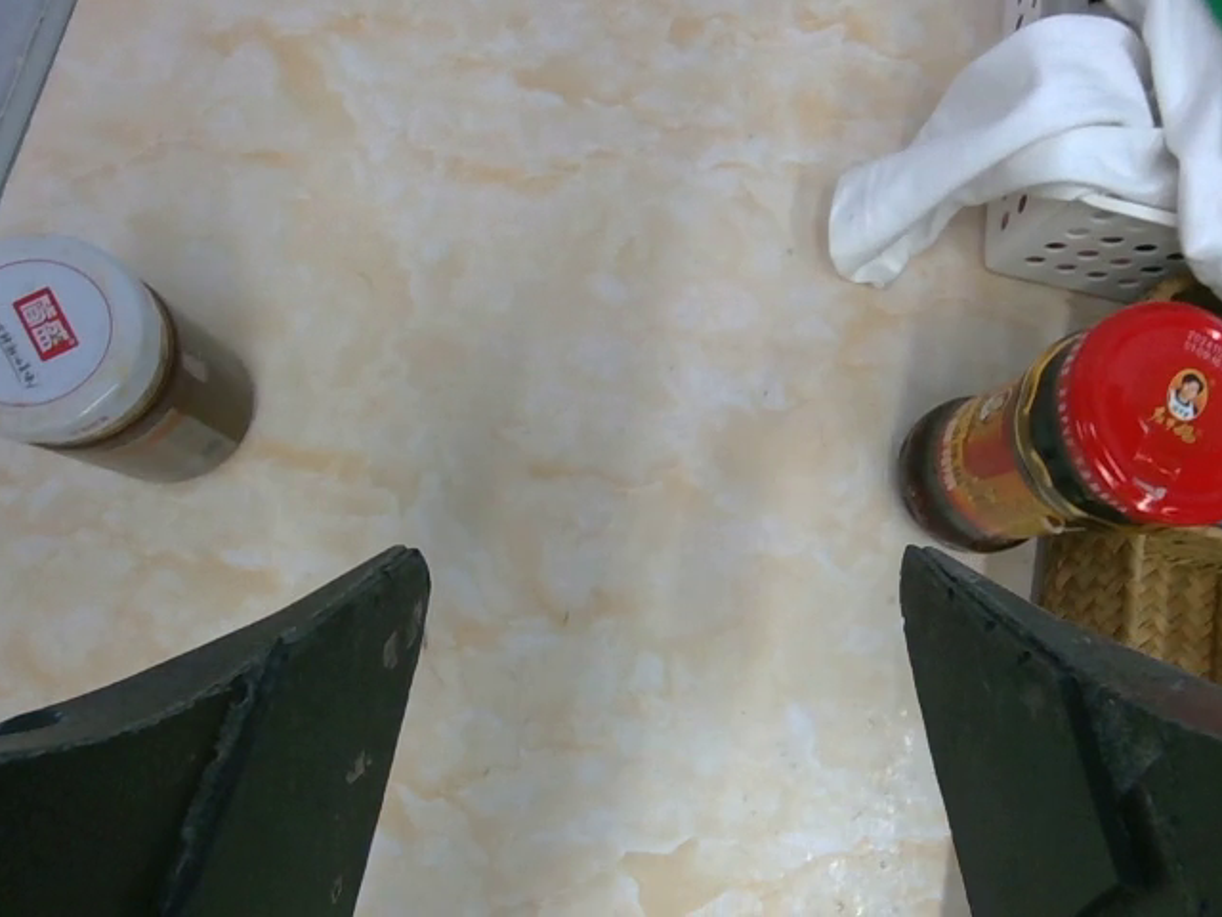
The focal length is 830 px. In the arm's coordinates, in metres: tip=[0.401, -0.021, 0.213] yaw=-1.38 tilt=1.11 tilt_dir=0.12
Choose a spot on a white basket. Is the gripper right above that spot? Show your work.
White basket: at (1095, 247)
Going straight down, the gripper lands at: (598, 617)
Offset right in the image ≈ 0.201 m
Offset up in the image ≈ 0.149 m
Image right, in the arm's axes = (cos(yaw), sin(yaw)) = (cos(-1.38), sin(-1.38)) = (0.190, -0.982)
Image up, in the arm's axes = (-sin(yaw), cos(yaw)) = (0.982, 0.190)
Move = offset right × image right + offset up × image up = 0.201 × (0.190, -0.982) + 0.149 × (0.982, 0.190) = (0.185, -0.169) m
New position = tip + move = (0.401, -0.021) + (0.185, -0.169) = (0.586, -0.190) m
Distance to move = √(0.185² + (-0.169)²) = 0.251 m
Lined up (within 0.02 m)? 0.251 ≥ 0.02, so no
